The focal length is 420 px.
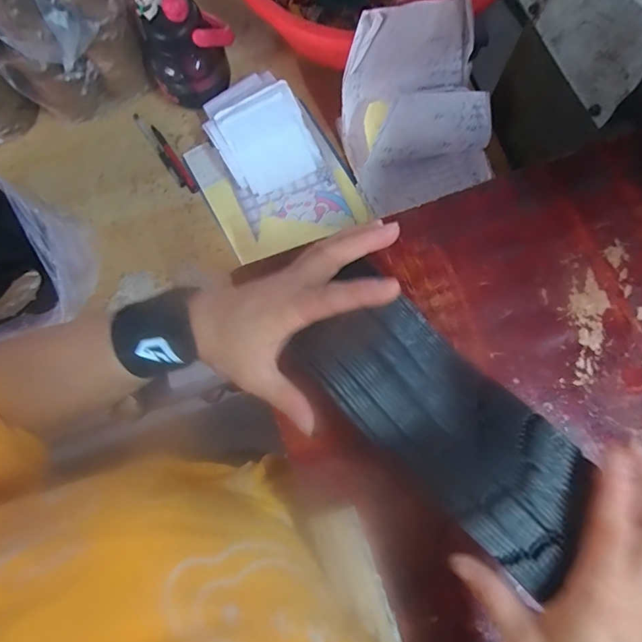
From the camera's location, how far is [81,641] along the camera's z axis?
163 mm

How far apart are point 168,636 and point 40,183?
2.336 ft

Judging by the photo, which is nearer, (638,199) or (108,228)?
(638,199)

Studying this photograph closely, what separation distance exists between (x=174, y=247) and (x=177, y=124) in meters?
0.212

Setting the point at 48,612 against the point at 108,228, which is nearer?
the point at 48,612

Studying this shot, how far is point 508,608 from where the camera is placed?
223 millimetres

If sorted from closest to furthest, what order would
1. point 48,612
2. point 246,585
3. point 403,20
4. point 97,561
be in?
point 48,612 → point 97,561 → point 246,585 → point 403,20

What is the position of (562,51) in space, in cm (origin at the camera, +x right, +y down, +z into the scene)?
(26.1, -29.0, 45.3)

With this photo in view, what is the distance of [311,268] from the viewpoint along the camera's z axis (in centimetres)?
26.5

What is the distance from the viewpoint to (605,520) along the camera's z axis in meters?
0.204

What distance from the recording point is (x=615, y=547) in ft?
0.660

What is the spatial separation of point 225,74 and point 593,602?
2.399ft

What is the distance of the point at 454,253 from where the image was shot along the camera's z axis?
1.257 feet

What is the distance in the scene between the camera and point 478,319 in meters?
0.366

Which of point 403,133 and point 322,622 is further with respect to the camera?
point 403,133

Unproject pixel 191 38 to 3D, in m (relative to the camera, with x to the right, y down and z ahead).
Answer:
(-0.170, -0.373, 0.566)

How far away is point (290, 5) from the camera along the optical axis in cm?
68.2

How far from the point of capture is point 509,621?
0.220 meters

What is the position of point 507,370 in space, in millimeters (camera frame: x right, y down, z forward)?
(158, 42, 354)

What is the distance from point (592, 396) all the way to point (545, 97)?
18.42 inches

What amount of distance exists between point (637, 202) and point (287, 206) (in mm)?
425

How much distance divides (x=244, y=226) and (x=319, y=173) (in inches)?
5.35

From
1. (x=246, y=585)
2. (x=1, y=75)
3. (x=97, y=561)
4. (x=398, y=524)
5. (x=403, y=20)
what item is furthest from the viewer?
(x=1, y=75)
